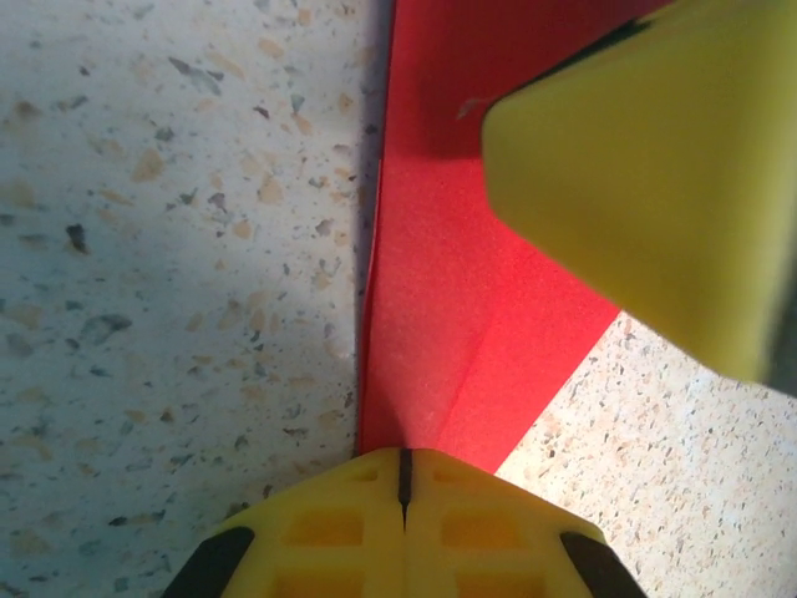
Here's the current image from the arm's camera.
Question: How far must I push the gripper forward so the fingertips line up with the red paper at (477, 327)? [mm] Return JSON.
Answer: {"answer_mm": 18}

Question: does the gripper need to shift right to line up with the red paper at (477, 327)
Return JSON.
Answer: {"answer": true}

